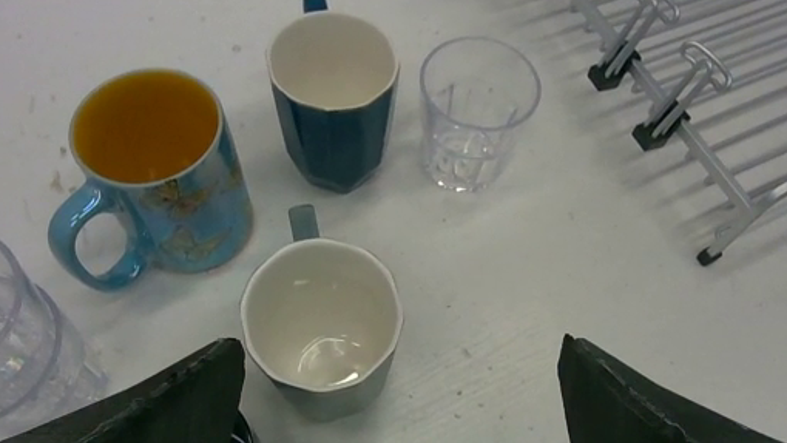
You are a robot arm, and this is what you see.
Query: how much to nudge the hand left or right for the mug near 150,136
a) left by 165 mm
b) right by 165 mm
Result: a)
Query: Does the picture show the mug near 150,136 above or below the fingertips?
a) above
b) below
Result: a)
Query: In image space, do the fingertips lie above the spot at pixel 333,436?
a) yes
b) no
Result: a)
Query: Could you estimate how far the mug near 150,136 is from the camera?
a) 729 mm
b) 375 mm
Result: b)
